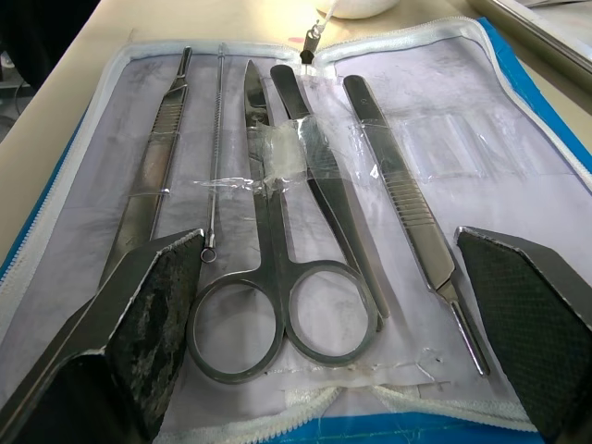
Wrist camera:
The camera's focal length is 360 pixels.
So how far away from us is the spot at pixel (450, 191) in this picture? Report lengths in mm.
114 mm

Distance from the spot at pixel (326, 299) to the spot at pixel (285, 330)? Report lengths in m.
0.014 m

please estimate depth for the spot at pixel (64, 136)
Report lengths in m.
0.136 m

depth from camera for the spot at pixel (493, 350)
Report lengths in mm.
79 mm

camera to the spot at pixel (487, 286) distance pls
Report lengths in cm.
8.6 cm

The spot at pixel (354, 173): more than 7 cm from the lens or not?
yes

